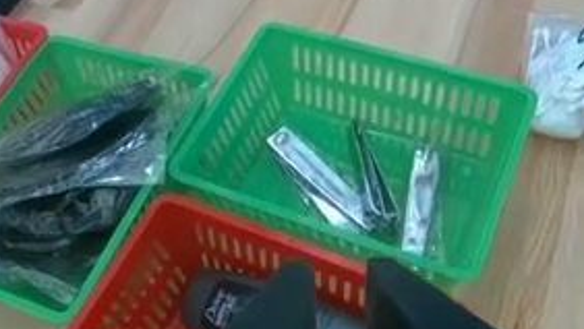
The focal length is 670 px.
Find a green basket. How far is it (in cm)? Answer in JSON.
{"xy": [311, 79], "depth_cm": 38.8}
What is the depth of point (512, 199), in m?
0.359
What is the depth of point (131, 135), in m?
0.303
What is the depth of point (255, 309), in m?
0.084
